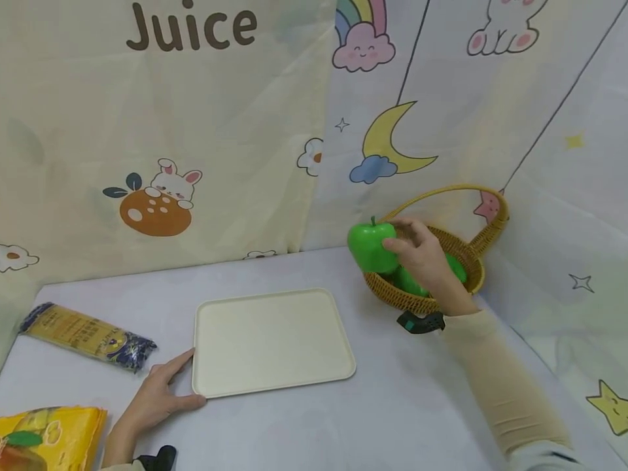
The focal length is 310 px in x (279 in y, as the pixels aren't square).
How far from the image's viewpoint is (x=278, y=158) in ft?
1.821

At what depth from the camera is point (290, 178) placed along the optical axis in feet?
1.963

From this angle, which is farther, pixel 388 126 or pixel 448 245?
pixel 448 245

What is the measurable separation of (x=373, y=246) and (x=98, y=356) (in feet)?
1.783

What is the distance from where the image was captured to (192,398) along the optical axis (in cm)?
49.0

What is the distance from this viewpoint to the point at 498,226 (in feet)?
2.165

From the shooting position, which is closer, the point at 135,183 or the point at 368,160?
the point at 135,183

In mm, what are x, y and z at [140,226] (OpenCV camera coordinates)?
(-346, -20, 575)

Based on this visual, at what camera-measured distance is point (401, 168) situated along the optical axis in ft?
2.231

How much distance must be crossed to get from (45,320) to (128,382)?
0.236 metres

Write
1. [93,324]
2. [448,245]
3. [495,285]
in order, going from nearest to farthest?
[93,324] → [495,285] → [448,245]

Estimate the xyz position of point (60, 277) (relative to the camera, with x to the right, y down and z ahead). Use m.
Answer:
(-0.580, 0.107, 0.638)

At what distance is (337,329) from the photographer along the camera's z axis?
0.639 metres

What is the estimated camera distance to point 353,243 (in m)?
0.476

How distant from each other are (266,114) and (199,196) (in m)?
0.202

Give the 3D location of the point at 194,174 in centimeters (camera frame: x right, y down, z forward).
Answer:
(-20.5, -11.6, 50.3)

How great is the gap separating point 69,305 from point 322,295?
0.570 m

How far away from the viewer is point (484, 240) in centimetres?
70.4

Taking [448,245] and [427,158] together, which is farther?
[448,245]

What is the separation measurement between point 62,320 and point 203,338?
292mm

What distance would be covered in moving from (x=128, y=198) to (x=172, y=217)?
86mm

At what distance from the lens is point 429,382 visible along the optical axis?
59.7 centimetres

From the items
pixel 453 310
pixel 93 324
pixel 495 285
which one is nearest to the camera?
pixel 453 310
